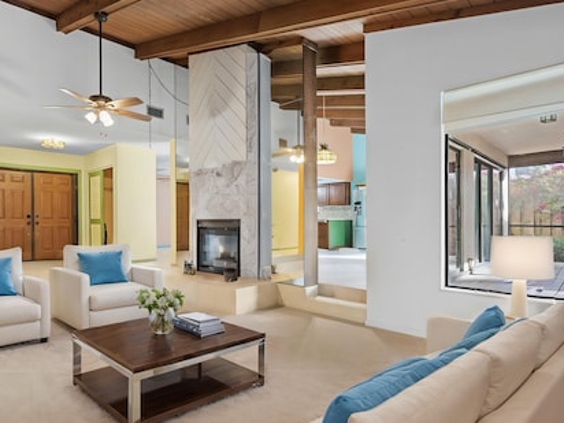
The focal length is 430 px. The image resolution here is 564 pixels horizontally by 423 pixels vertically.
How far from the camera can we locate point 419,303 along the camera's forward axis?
431 cm

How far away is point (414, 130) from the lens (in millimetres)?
4373

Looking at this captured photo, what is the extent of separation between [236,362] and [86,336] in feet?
3.88

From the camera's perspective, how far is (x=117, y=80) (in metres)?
6.02

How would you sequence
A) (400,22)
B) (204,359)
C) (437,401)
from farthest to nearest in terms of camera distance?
(400,22), (204,359), (437,401)

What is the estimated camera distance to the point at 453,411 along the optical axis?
1080mm

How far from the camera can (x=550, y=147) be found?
4.12 meters

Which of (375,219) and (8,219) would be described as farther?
(8,219)

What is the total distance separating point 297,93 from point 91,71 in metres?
3.43

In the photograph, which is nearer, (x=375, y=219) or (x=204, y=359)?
(x=204, y=359)

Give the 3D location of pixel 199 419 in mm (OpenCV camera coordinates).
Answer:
(-491, 1228, 2466)

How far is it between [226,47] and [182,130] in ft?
5.90

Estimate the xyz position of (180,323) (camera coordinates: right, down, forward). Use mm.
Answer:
(-738, 810, 3025)

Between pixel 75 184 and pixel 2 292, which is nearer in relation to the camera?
pixel 2 292

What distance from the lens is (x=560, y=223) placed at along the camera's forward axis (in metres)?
4.17

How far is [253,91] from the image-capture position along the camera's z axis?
5.72m

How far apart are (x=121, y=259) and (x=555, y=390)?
13.7 ft

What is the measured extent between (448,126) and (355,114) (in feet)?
16.6

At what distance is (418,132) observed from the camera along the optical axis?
171 inches

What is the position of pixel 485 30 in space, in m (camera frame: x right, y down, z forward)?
(1.79, -1.60, 4.02)

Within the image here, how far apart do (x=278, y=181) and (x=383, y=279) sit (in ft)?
20.5

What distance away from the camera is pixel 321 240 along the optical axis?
12794 mm

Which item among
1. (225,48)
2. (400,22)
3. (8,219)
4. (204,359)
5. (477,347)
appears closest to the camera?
(477,347)
